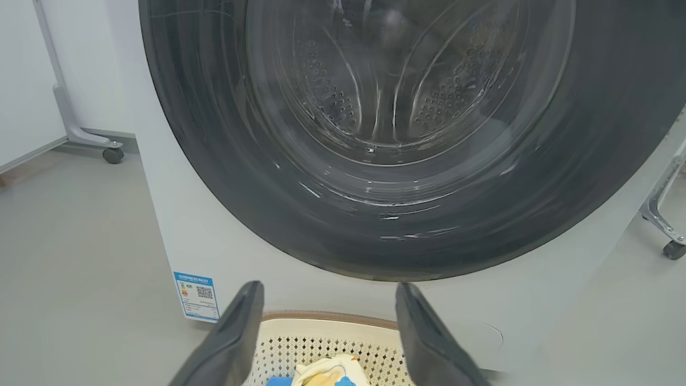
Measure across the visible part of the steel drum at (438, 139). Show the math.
True size ≈ 45.8 cm
Edge pixels: (175, 139), (662, 139)
Size in pixels = 662 - 175 = 487 px
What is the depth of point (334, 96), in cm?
37.5
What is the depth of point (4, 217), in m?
0.86
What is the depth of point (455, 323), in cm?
49.9
